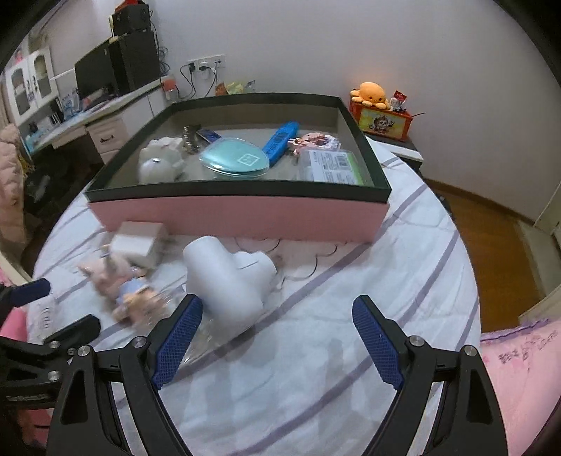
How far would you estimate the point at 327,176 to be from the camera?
0.176 meters

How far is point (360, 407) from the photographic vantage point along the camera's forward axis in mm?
98

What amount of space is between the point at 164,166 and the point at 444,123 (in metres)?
1.569

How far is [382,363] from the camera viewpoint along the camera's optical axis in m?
0.072

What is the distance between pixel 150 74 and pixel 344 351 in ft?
4.804

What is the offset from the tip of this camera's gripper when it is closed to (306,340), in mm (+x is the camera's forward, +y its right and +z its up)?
(1, 19, -28)

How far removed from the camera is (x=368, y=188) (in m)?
0.136

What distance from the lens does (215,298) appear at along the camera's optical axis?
108 millimetres

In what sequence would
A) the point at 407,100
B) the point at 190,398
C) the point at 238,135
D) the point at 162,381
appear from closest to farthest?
1. the point at 162,381
2. the point at 190,398
3. the point at 238,135
4. the point at 407,100

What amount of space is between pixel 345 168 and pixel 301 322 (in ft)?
0.454

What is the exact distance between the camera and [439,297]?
13.9cm

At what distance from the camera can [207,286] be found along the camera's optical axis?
0.109 m

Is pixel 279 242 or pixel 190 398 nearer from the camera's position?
pixel 190 398

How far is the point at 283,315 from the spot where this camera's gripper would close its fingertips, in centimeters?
1.9

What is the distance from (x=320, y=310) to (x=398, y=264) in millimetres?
79

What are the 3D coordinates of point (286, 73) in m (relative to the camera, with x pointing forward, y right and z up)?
(0.943, 0.058, 0.933)

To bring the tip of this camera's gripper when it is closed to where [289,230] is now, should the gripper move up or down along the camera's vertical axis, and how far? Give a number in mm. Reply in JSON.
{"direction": "up", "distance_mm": 44}

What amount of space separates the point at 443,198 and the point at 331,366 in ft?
5.705

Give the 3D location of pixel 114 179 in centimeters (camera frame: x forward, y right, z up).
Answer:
(19.1, -18.7, 7.0)

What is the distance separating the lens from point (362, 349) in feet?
0.402

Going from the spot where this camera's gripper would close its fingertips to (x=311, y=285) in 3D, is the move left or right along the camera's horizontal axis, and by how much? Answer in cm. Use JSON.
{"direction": "right", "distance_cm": 2.4}

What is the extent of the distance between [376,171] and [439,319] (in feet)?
0.432

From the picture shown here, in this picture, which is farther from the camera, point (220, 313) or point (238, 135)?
point (238, 135)

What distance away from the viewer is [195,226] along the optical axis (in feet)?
0.574

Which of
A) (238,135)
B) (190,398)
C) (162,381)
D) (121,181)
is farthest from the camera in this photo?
(238,135)

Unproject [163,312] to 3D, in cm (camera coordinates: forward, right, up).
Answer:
(13.4, -8.0, -5.1)
